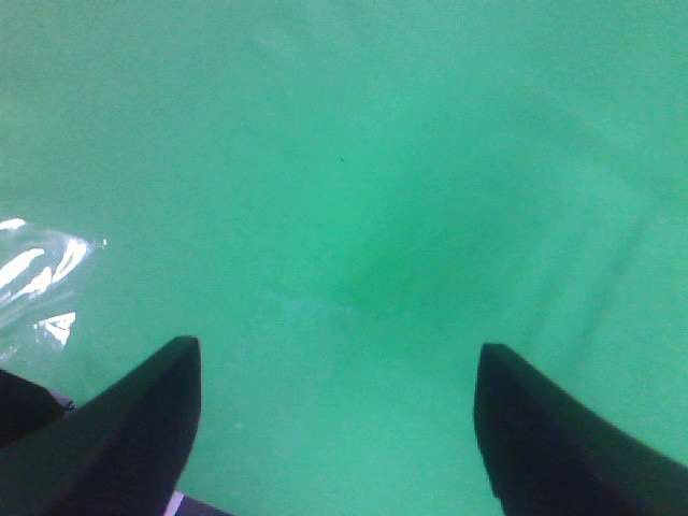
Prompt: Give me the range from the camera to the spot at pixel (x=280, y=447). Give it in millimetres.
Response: 299 mm.

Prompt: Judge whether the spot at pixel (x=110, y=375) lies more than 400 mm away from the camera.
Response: Nope.

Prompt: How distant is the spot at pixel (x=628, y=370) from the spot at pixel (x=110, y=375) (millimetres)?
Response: 297 mm.

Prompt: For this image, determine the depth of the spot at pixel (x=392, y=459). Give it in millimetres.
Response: 306 mm.

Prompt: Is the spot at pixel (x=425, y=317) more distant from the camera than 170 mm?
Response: Yep.

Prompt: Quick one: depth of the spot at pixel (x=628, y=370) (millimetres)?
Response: 323 mm.

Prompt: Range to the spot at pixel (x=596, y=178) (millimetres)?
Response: 322 mm.

